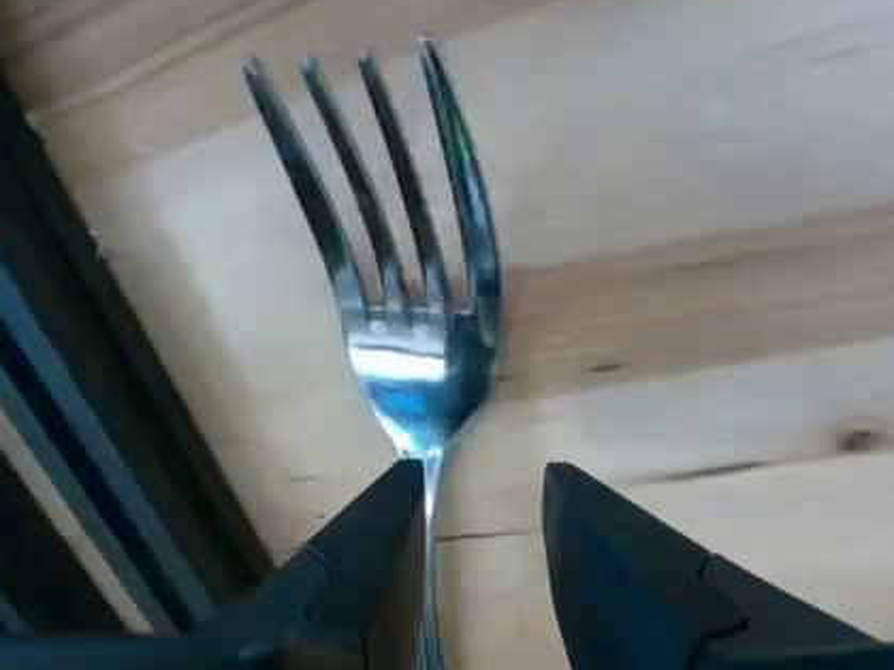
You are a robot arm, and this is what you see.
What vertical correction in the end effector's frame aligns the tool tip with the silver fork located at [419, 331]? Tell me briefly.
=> It's 22 millimeters up.
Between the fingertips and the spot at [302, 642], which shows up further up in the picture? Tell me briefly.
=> The fingertips are further up in the picture.
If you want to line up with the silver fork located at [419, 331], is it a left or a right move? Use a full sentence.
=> To line up with the silver fork located at [419, 331], the gripper must shift left.
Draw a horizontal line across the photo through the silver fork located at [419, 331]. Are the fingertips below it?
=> Yes.
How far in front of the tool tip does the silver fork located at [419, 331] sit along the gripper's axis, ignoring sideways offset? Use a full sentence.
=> The gripper's remaining advance to be level with the silver fork located at [419, 331] is 20 millimeters.
